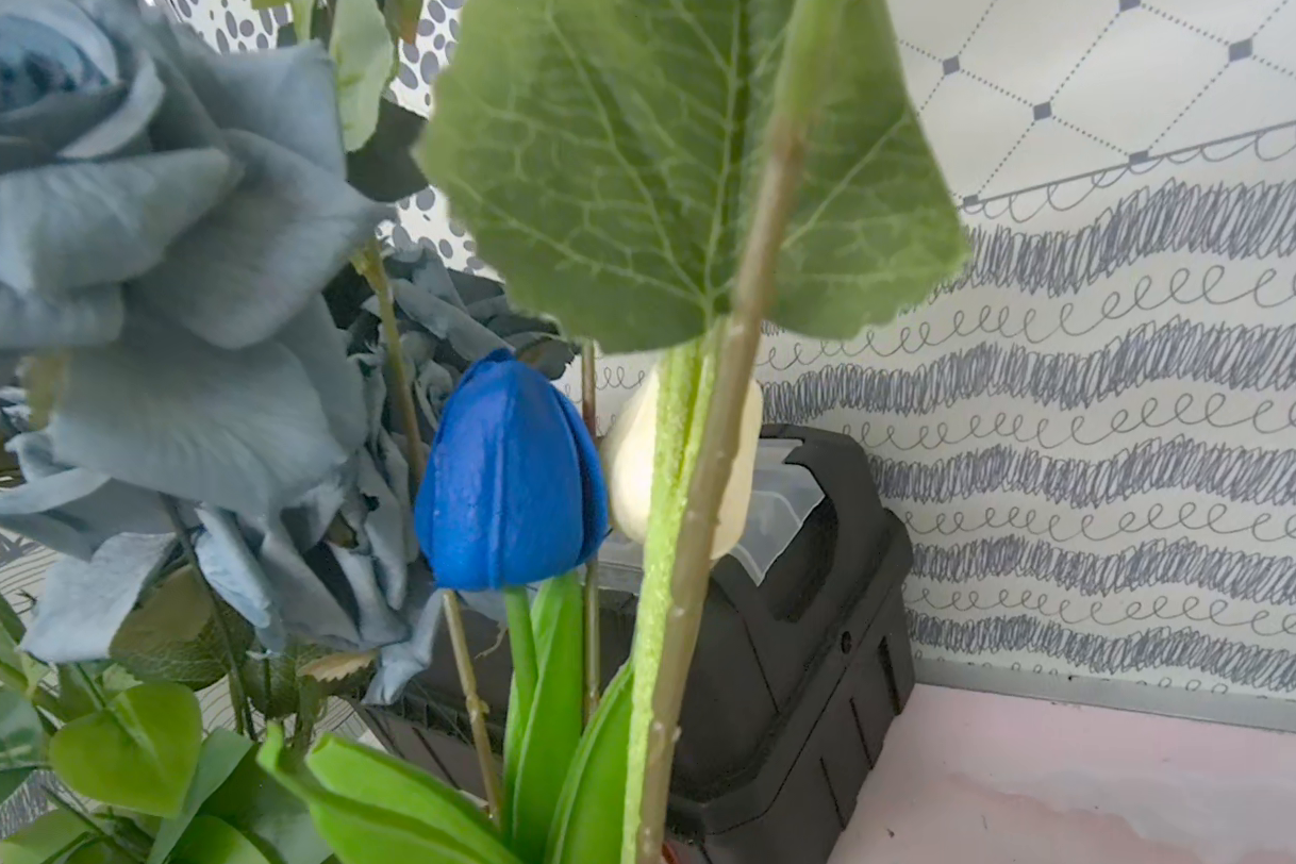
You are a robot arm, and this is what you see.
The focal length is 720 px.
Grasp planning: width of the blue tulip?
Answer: 34mm.
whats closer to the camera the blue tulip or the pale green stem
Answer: The pale green stem.
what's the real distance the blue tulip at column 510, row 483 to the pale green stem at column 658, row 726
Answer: 55mm.
